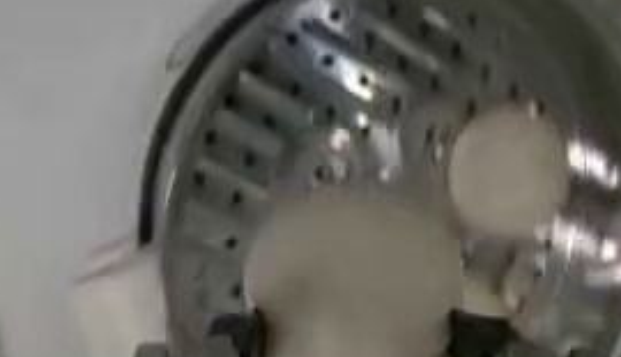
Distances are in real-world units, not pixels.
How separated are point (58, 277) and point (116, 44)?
0.168 meters

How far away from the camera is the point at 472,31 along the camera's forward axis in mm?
453

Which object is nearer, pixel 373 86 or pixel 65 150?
pixel 373 86

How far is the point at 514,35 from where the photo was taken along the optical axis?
463 mm

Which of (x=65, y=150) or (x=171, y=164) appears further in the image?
(x=65, y=150)

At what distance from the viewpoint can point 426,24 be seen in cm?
44.1

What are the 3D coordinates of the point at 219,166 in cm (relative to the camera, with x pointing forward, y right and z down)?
(41.3, -4.9, -0.6)

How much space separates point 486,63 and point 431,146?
61 mm

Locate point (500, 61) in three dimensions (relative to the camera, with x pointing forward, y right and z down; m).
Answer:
(0.464, 0.116, -0.072)

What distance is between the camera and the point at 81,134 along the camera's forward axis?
52.9 centimetres

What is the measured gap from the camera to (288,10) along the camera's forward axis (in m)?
0.394

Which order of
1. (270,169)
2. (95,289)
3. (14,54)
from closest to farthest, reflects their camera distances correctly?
1. (95,289)
2. (270,169)
3. (14,54)

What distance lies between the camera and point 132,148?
54.3cm

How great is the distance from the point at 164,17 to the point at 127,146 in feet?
0.310

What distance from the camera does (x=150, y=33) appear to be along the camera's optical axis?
0.534 m

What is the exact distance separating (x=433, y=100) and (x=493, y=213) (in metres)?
0.076

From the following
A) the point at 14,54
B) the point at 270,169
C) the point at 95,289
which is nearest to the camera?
the point at 95,289

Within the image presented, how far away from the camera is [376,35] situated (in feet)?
1.415

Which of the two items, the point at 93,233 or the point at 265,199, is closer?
the point at 265,199

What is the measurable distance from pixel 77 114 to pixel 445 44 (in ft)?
0.836

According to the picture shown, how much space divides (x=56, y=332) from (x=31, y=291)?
0.117 feet

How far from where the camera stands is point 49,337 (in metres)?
0.545

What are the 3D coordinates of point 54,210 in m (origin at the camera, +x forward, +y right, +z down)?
(0.532, -0.178, 0.022)
